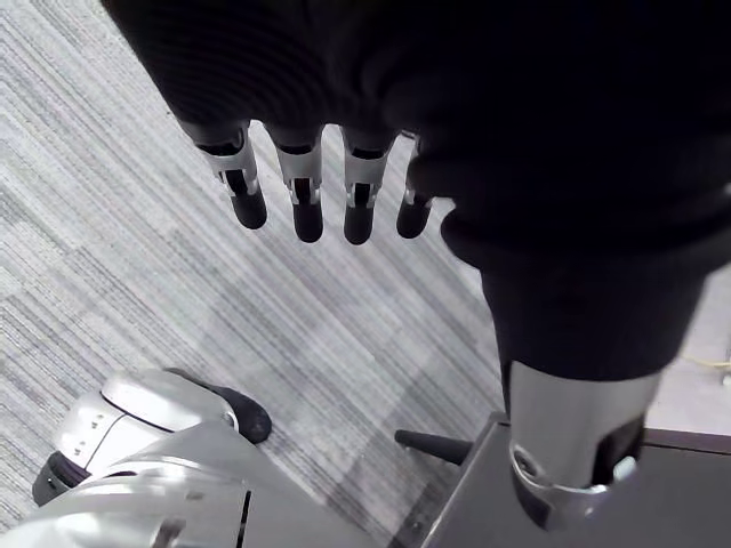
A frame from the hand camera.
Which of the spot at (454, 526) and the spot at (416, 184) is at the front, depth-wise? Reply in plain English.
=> the spot at (416, 184)
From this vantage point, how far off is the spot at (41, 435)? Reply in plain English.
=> Roughly 18.0 inches from the viewpoint.
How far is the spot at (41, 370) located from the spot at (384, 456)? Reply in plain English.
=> approx 20.9 inches
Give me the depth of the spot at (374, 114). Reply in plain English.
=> Around 2.9 inches.
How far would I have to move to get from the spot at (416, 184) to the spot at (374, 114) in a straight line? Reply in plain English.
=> 0.7 inches or so.
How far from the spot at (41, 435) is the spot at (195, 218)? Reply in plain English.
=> 14.2 inches
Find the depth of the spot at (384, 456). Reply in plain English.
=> It's roughly 24.5 inches from the lens.
